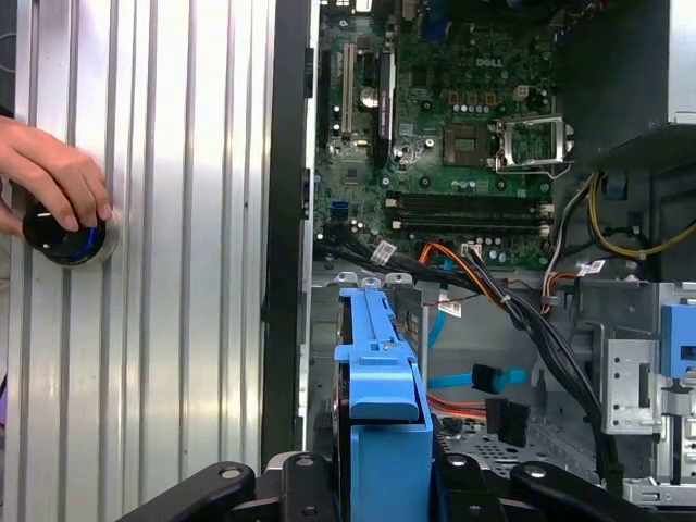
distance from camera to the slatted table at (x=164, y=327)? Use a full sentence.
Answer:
Relative to the camera, the slatted table at (x=164, y=327) sits at a depth of 17.0 inches.
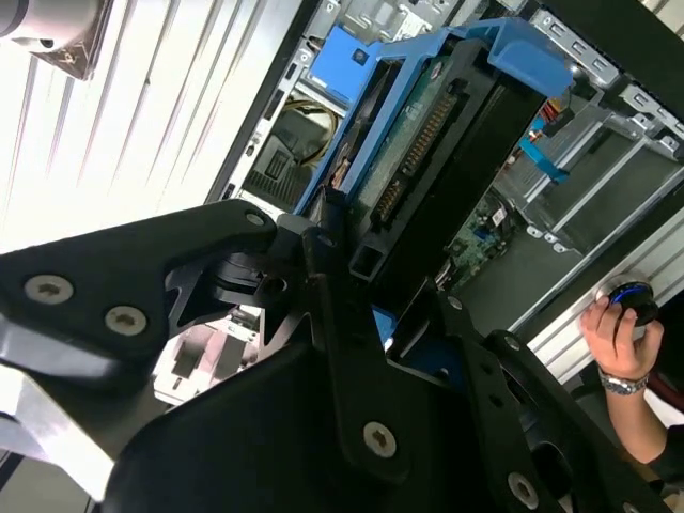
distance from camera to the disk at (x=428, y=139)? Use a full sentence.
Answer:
Relative to the camera, the disk at (x=428, y=139) sits at a depth of 4.5 inches.
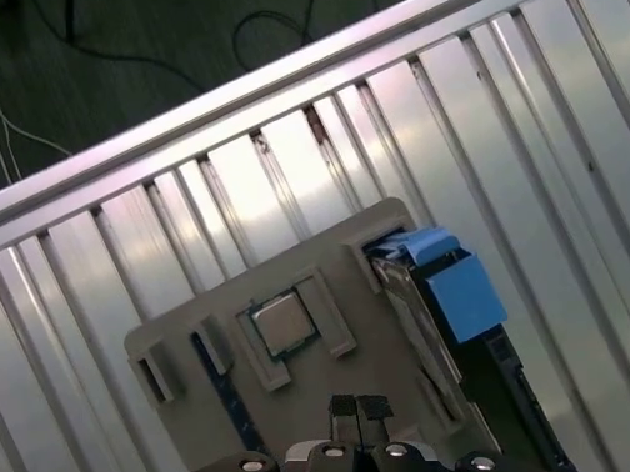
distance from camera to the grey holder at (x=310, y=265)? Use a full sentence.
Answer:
Relative to the camera, the grey holder at (x=310, y=265) sits at a depth of 12.8 inches.
